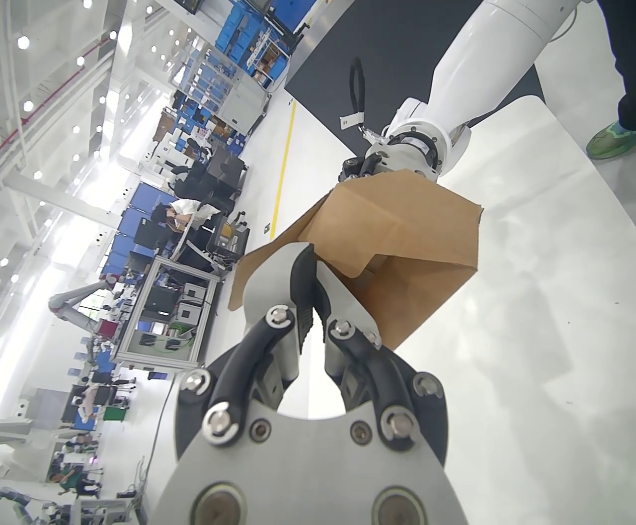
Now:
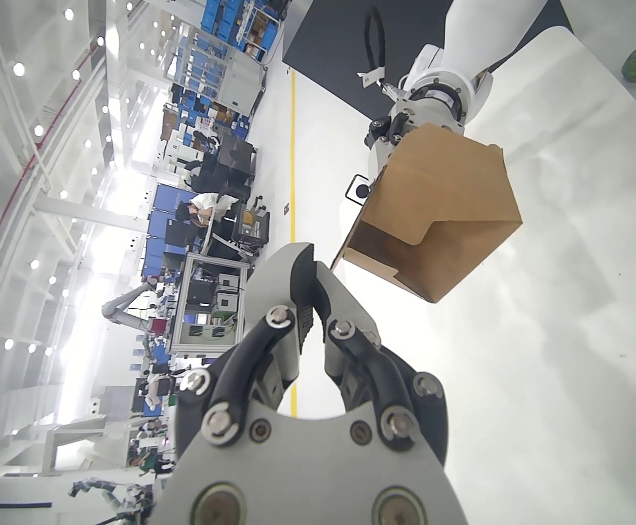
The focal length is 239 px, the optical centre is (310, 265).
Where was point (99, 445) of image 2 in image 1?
[19, 453]
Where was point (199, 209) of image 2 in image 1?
[178, 214]
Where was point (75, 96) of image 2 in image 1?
[75, 81]
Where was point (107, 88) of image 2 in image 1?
[109, 80]
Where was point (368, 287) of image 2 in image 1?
hidden
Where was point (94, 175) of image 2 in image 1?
[75, 162]
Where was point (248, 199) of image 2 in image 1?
[231, 212]
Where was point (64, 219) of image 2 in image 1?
[32, 201]
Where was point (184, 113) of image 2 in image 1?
[181, 120]
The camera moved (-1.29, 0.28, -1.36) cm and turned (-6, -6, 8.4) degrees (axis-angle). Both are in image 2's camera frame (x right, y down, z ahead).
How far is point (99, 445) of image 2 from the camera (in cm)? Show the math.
Match in image 1: (19, 453)
Lens distortion: too large to triangulate
Depth by eye ~ 528.4 cm
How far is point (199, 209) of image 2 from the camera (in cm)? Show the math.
Match in image 1: (178, 214)
Lens distortion: small
Corrected for the turn = (178, 214) rotated by (6, 6, -8.4) degrees = (199, 208)
Shift in y = 208 - 209 = -1 px, too small to triangulate
Depth by eye ~ 312.5 cm
